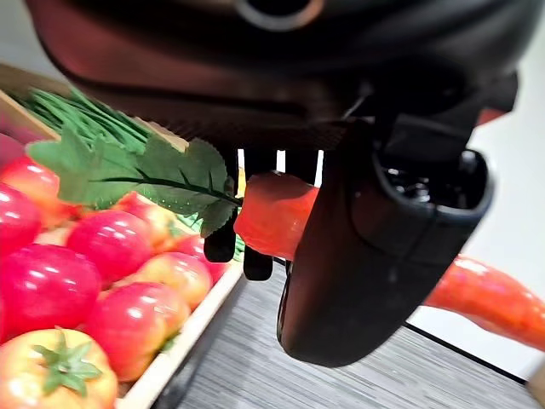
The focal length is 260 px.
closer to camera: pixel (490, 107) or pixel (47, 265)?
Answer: pixel (490, 107)
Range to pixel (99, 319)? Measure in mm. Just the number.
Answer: 184
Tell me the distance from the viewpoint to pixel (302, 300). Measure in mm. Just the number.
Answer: 75
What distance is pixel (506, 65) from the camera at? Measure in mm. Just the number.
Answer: 47
